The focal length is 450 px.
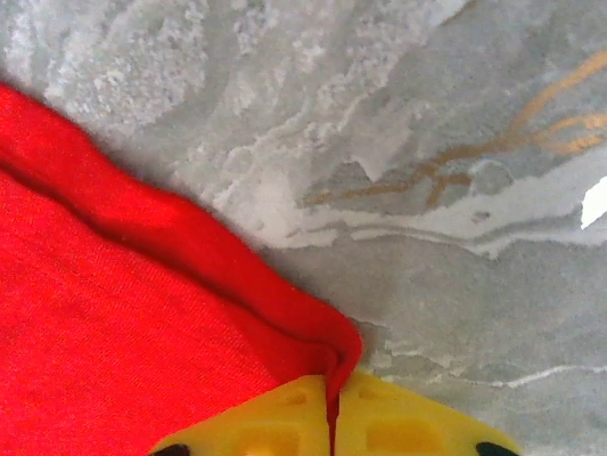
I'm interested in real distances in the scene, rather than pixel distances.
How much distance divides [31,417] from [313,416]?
90mm

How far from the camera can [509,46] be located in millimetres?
60

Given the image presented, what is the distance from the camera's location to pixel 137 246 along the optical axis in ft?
0.297

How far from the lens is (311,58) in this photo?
68 mm

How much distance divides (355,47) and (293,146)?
1.9 cm

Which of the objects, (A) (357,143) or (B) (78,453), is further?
(B) (78,453)

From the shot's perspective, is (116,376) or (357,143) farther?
(116,376)

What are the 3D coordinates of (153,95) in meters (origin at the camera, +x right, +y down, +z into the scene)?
(-0.026, -0.023, 0.078)

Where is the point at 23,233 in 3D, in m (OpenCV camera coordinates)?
(-0.058, 0.001, 0.095)

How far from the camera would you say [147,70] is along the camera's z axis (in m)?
0.076

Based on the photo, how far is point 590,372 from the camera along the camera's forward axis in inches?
3.02

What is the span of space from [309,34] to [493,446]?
6.6 centimetres

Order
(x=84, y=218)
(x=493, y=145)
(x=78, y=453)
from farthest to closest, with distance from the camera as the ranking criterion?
(x=78, y=453)
(x=84, y=218)
(x=493, y=145)

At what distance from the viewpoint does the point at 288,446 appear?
0.071 m

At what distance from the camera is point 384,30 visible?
0.210 feet

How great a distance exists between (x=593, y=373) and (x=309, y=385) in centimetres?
5.2

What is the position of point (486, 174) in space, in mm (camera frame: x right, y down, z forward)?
(29, -8, 68)

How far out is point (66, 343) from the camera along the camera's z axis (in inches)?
4.21

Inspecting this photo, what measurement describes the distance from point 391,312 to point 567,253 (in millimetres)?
32

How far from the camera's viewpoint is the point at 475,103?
6.5 centimetres

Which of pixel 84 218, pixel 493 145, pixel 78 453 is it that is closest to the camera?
pixel 493 145

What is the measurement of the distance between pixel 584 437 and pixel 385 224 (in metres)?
0.058

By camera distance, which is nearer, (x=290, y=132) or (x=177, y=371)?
(x=290, y=132)
